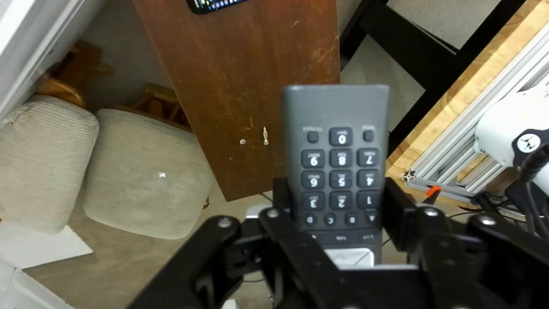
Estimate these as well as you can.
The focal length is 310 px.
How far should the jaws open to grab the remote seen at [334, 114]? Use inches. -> Around 1.8 in, I'd say.
